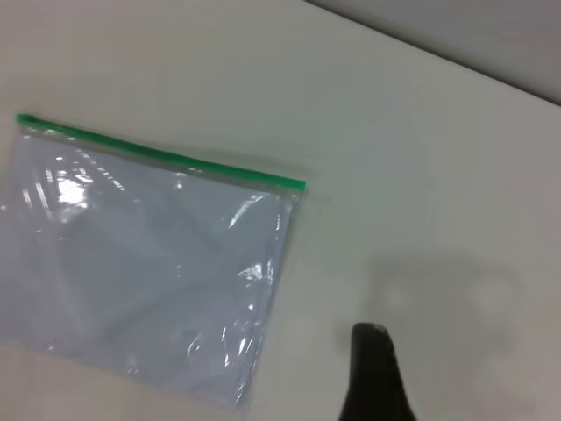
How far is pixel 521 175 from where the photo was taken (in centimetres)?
52.2

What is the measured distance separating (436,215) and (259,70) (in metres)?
0.234

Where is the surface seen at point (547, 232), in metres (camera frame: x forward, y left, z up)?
(0.515, -0.260, -0.017)

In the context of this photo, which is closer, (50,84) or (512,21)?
(512,21)

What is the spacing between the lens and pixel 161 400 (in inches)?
21.01

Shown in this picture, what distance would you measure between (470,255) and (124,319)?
1.147 ft

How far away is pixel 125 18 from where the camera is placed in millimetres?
579

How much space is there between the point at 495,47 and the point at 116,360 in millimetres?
490

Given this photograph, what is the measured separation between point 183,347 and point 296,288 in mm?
128

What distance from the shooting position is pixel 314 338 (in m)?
0.526

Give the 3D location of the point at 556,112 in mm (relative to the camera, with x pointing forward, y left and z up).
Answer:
(526, -274, 100)

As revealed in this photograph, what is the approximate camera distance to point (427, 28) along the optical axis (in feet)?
1.797

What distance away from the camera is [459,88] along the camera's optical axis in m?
0.537

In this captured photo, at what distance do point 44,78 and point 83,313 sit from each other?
25.6cm

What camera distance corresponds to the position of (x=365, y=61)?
550 mm

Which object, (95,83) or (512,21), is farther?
(95,83)

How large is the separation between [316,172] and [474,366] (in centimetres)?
24.0

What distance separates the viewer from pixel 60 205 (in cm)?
56.6

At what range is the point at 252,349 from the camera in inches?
20.90

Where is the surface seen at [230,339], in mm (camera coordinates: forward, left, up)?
(535, 46, -125)
